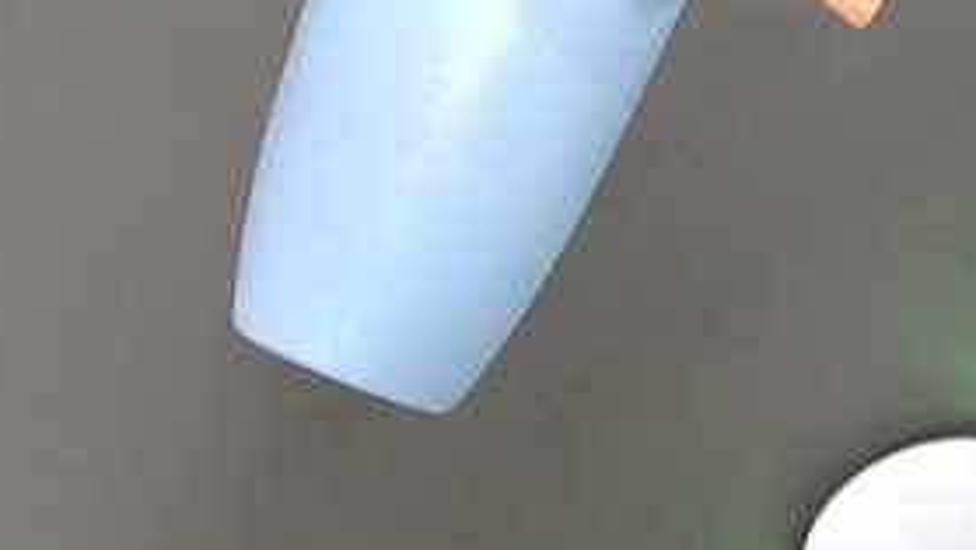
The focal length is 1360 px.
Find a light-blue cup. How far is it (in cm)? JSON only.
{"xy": [484, 29], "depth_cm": 26.4}
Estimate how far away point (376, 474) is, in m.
0.704
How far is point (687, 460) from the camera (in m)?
0.711
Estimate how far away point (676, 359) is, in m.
0.679
